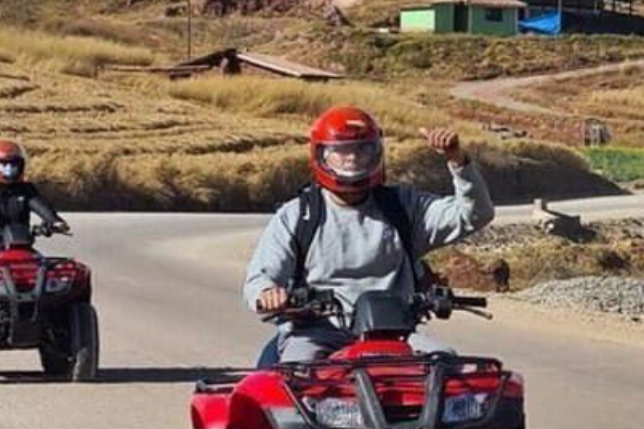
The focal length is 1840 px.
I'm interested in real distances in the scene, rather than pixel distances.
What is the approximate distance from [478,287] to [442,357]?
18374mm

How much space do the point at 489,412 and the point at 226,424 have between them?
1085 millimetres

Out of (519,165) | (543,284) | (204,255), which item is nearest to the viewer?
(543,284)

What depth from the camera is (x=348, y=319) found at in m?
7.47

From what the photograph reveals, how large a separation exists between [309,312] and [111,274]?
64.4ft

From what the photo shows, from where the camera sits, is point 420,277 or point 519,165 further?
point 519,165

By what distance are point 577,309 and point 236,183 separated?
99.4 ft

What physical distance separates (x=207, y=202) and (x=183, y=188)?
0.78 meters

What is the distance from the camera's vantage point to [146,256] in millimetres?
30948

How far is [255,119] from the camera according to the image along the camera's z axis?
232 ft

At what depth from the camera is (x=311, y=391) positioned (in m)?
6.85

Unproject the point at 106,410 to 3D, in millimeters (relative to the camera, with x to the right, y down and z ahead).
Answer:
(-1516, 1383, 13081)

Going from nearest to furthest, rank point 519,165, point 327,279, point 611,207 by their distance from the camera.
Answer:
point 327,279 → point 611,207 → point 519,165

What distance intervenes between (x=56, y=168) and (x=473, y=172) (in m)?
41.5

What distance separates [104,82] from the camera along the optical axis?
3061 inches

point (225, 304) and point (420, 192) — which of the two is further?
point (225, 304)

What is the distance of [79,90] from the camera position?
2664 inches

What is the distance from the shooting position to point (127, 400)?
13.6 metres

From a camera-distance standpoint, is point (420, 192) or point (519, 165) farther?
point (519, 165)

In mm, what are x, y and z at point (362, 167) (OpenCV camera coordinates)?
(167, -194, 7532)

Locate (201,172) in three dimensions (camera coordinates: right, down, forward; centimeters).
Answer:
(-337, -119, 5157)

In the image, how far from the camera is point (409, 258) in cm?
765

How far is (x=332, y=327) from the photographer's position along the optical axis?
7486mm
